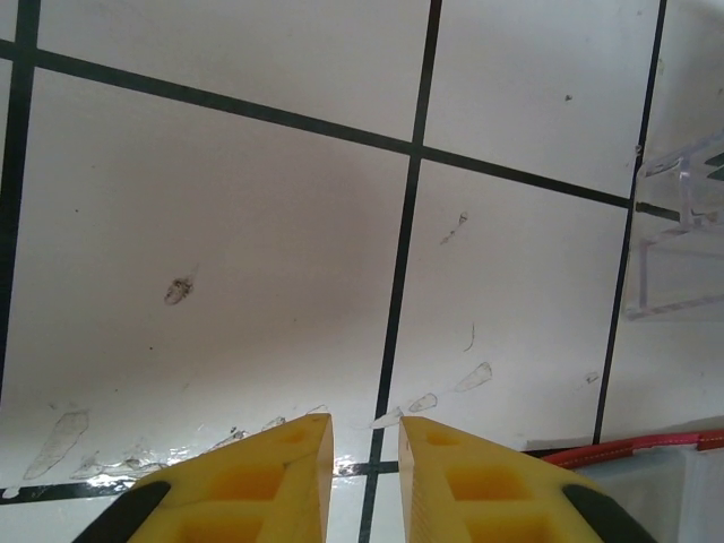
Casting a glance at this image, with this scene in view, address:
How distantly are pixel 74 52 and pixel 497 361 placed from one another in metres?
0.150

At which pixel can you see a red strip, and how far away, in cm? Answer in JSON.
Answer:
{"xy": [631, 447], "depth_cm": 18.4}

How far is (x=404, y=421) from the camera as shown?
0.086 metres

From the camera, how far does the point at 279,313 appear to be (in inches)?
4.91

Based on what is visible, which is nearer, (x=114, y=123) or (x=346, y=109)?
(x=114, y=123)

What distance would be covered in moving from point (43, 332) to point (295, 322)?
0.060 meters

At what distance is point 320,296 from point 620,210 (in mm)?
126

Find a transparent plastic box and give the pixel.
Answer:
(679, 232)

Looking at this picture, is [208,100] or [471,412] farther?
[471,412]

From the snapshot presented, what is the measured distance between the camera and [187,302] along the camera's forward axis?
0.377ft

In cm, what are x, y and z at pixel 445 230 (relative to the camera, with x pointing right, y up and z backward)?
(2.7, 1.4, -14.3)

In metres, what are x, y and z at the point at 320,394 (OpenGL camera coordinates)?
(-0.012, -0.035, -0.132)

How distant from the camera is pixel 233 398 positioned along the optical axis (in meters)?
0.122

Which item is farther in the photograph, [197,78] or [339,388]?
[339,388]

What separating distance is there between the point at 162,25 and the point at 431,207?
0.286 ft

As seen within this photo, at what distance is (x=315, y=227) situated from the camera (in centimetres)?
12.6

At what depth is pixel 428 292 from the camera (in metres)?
0.143

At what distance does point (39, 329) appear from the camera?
10.3cm

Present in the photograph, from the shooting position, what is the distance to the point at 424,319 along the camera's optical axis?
0.143 meters
